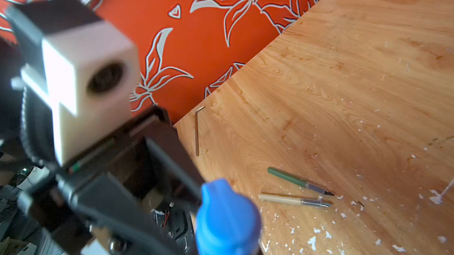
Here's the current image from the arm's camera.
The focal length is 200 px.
Prompt: Which sideways direction, right or left, would not bring the gripper nearer to the green pen @ (295, 180) as the camera sees it?
(A) right
(B) left
Response: (B) left

Prompt: From the camera's view, which way, left or right, would the green pen @ (295, 180) need to slide to meet the gripper?
(A) right
(B) left
Response: (B) left

